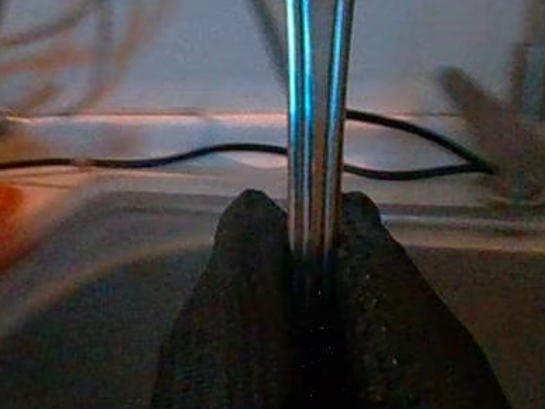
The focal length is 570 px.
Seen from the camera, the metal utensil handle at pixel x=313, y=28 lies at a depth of 8.0 centimetres.
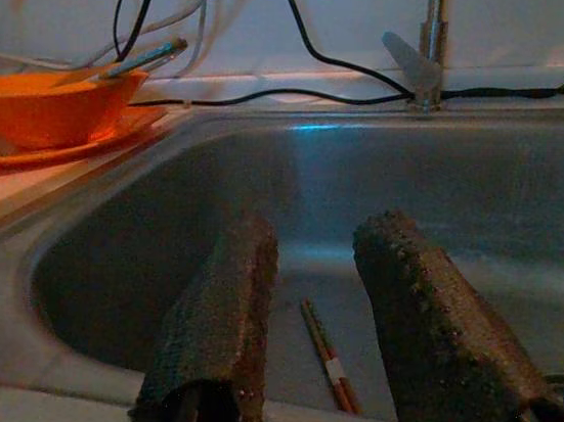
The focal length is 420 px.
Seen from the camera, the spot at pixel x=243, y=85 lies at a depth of 51.5 centimetres.
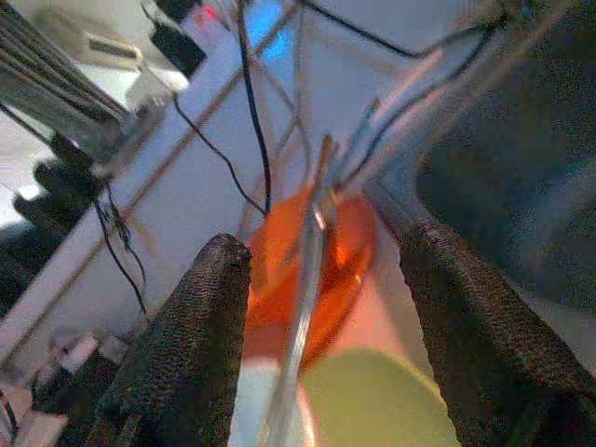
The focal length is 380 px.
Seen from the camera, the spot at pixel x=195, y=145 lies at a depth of 48.2 centimetres.
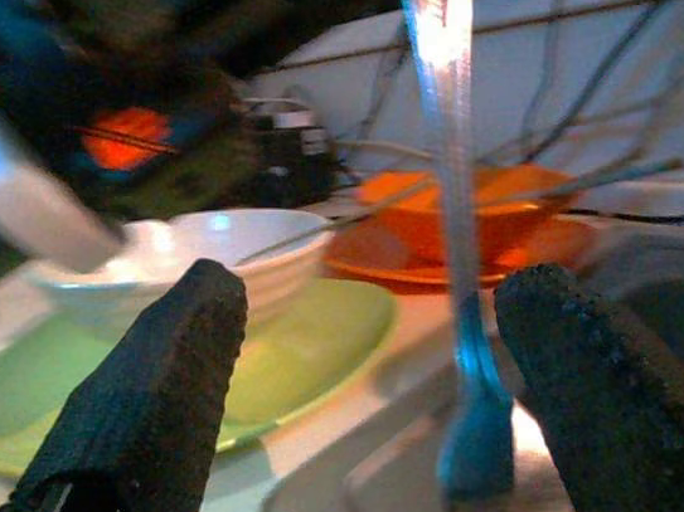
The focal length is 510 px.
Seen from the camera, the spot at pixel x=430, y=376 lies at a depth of 25.1 centimetres.
